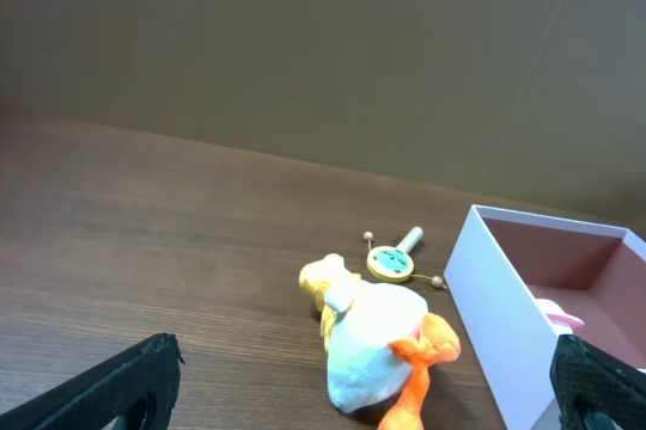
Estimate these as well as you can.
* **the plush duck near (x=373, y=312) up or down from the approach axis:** down
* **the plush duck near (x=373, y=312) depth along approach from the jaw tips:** 126 millimetres
